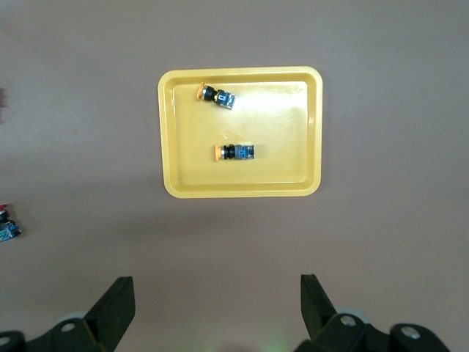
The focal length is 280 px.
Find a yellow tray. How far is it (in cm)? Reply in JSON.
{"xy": [275, 115], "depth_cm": 60.3}
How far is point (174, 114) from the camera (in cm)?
60.9
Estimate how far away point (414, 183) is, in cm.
61.5
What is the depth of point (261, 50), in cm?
58.1
